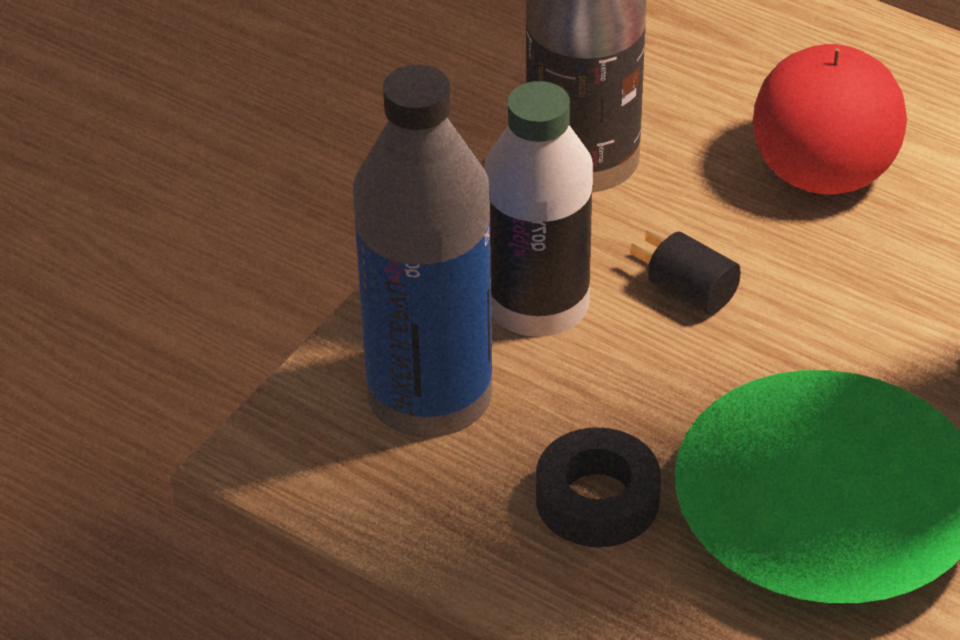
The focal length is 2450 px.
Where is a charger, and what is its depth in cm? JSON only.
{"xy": [690, 271], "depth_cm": 125.7}
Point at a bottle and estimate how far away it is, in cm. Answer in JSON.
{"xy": [424, 263], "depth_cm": 112.8}
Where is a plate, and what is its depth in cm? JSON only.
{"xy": [824, 486], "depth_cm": 118.1}
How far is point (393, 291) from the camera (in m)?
1.145
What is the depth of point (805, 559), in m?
1.150
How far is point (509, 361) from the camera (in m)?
1.249
